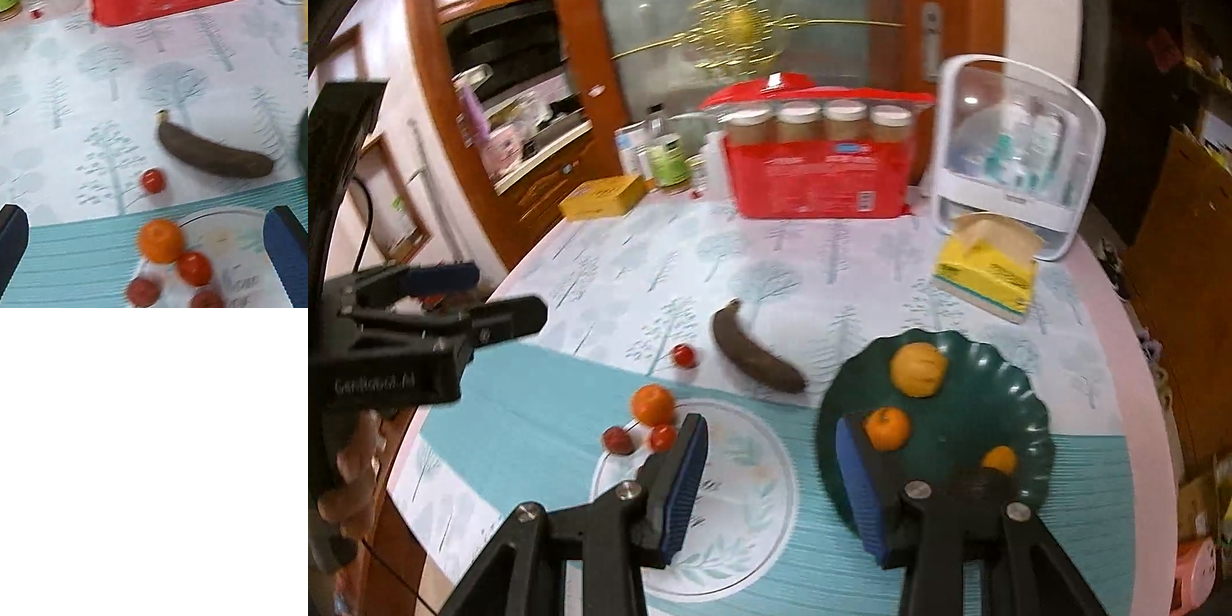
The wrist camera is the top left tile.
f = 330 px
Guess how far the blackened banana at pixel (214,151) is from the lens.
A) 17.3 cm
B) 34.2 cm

B)

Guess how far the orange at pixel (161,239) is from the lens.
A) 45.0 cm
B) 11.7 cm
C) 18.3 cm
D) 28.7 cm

D)

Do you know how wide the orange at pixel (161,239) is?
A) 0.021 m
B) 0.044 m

B)

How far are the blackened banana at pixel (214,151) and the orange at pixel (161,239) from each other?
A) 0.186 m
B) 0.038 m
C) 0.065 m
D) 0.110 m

D)

